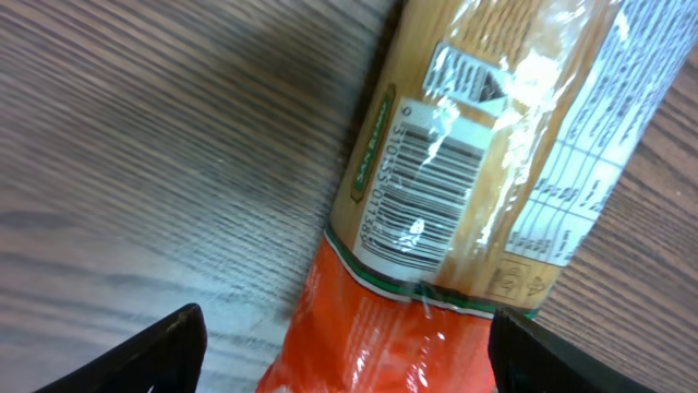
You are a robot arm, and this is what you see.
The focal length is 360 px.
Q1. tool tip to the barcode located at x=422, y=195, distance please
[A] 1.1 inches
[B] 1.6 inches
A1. [B] 1.6 inches

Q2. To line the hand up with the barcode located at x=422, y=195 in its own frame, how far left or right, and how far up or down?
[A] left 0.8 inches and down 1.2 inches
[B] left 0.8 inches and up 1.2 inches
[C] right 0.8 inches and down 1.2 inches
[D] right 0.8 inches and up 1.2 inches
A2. [D] right 0.8 inches and up 1.2 inches

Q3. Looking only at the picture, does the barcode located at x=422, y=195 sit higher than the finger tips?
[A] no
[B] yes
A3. [B] yes

